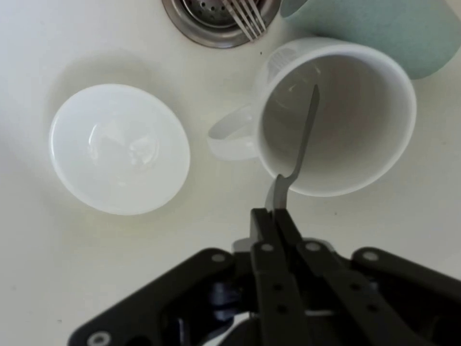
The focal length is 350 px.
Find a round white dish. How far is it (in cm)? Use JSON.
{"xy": [119, 142], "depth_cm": 36.5}
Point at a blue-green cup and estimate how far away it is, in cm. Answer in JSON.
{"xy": [383, 20], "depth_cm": 27.1}
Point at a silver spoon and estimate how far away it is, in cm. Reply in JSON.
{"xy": [279, 189], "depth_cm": 17.7}
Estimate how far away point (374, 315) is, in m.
0.080
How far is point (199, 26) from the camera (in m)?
0.335
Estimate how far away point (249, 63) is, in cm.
34.6
